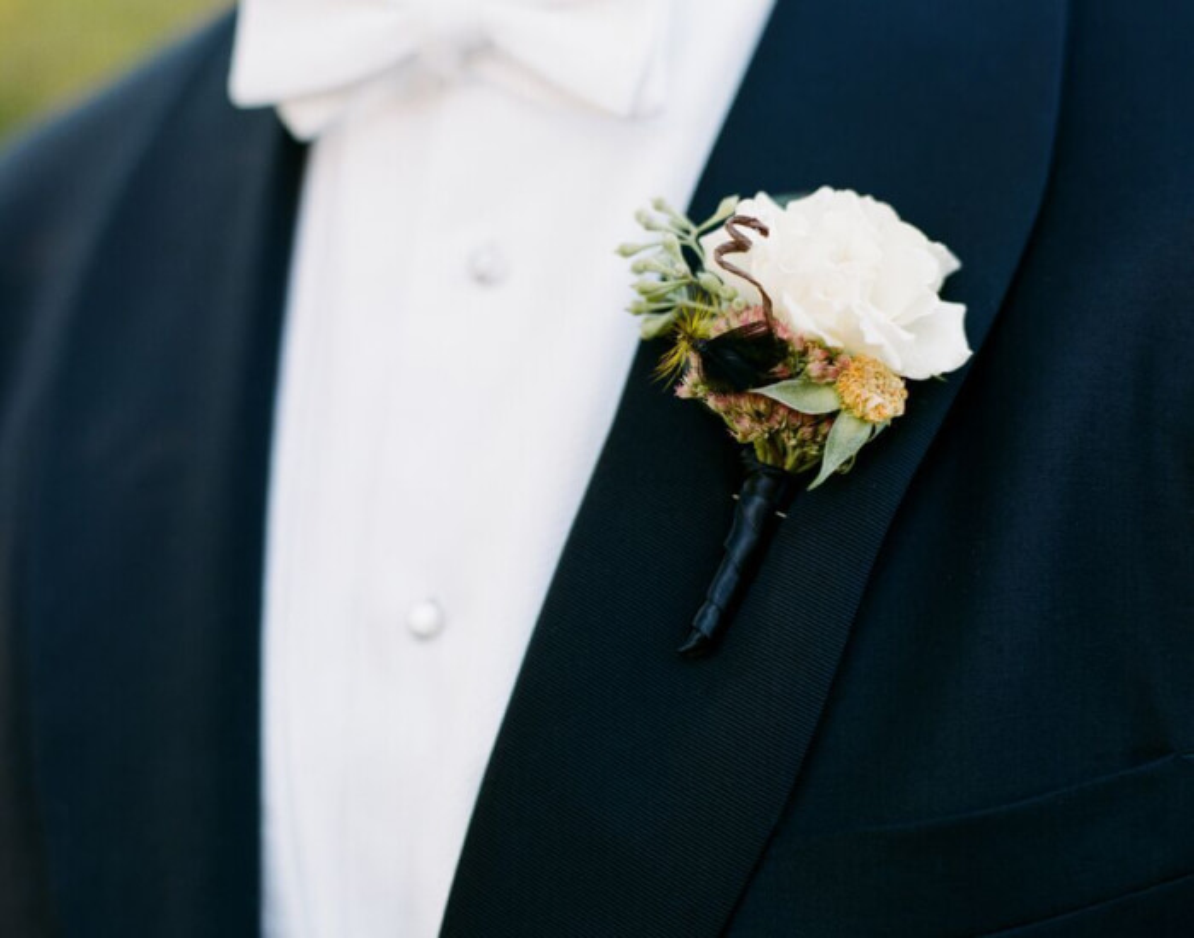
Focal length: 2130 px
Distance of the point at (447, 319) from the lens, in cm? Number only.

59

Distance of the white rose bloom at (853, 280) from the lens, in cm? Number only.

48

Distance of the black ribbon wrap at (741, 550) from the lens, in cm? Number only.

50

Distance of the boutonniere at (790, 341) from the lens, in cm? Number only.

49

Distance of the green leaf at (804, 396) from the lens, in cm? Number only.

49

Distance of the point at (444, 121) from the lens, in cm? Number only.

61

